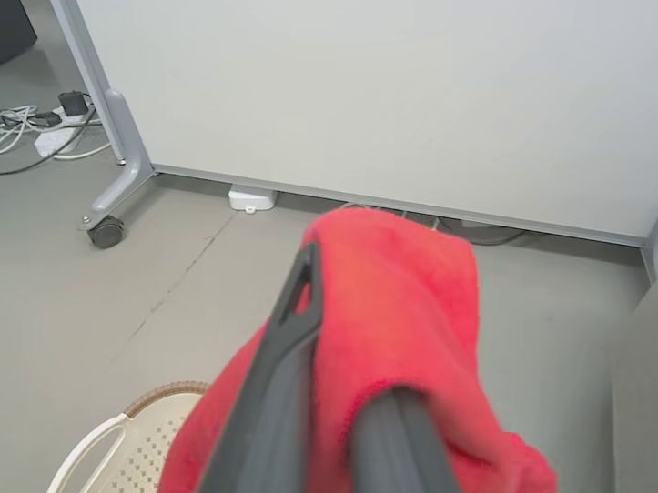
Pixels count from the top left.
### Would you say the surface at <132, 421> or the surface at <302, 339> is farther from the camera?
When the surface at <132, 421> and the surface at <302, 339> are compared by camera distance, the farther is the surface at <132, 421>.

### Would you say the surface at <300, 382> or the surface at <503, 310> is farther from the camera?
When the surface at <300, 382> and the surface at <503, 310> are compared by camera distance, the farther is the surface at <503, 310>.

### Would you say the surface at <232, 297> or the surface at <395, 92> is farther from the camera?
When the surface at <232, 297> and the surface at <395, 92> are compared by camera distance, the farther is the surface at <232, 297>.

